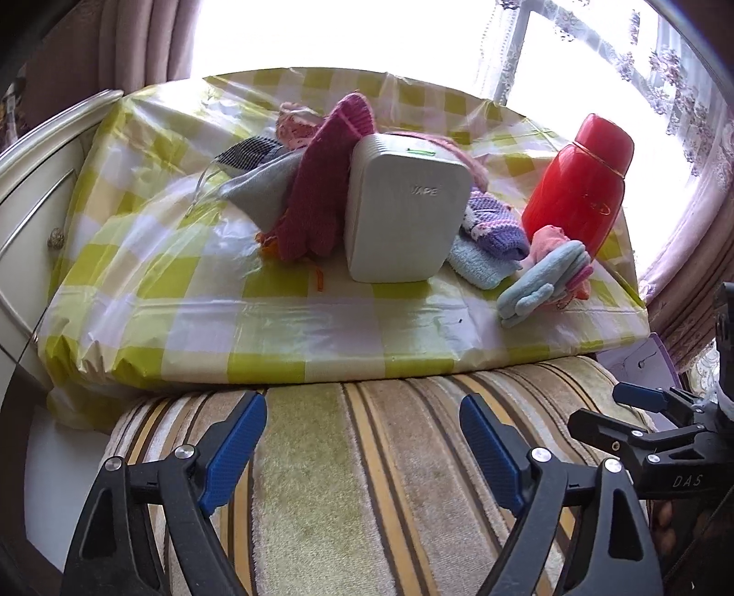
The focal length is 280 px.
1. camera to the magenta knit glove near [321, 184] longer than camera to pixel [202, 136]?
no
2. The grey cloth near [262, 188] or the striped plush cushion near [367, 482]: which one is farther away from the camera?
The grey cloth is more distant.
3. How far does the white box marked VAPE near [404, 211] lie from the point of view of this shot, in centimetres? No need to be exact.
Estimated at 19 centimetres.
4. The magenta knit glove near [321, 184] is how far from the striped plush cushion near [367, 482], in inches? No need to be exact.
It comes to 8 inches.
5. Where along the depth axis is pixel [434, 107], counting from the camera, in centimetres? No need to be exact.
It's about 51 centimetres away.
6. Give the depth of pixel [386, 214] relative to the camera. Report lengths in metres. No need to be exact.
Depth: 0.19 metres.
